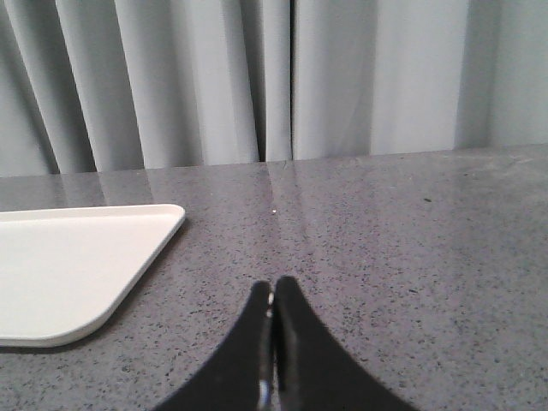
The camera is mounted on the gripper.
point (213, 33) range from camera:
0.60 metres
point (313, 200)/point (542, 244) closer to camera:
point (542, 244)
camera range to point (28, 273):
0.37 metres
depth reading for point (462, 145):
0.62 metres
